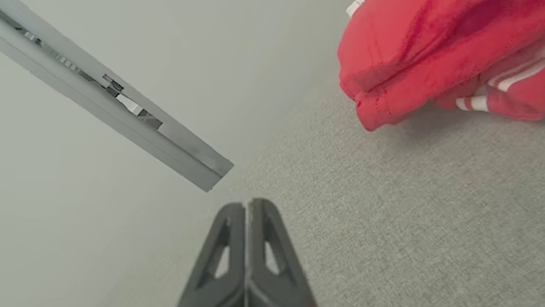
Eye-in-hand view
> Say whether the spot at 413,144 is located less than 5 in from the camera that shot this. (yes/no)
No.
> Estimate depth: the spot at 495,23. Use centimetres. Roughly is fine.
22 cm.
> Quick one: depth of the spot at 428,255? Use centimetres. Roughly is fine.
22 cm.
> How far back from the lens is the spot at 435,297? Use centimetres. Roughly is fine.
21 cm.
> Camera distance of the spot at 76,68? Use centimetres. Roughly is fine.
58 cm.
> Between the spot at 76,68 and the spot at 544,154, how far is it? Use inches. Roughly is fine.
21 in.
